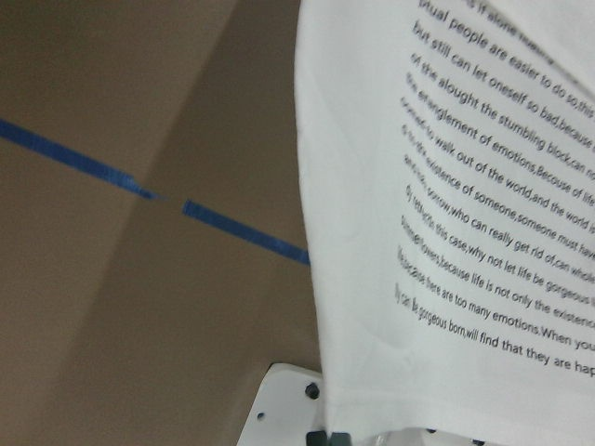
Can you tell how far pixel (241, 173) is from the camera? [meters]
That's 0.312 meters.
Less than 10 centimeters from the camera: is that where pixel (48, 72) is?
no
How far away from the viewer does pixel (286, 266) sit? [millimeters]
The depth is 325 millimeters.
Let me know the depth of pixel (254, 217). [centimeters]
I'd say 31.8 centimeters.
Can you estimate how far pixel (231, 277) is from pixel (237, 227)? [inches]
Roughly 1.5 inches in a straight line.
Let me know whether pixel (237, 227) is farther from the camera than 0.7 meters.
no
